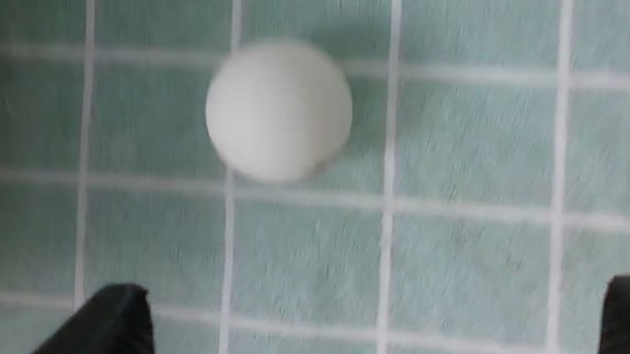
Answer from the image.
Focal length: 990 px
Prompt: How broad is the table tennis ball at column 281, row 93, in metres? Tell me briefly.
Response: Maybe 0.040 m.

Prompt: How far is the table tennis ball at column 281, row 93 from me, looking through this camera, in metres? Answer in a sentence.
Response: The depth is 0.264 m.

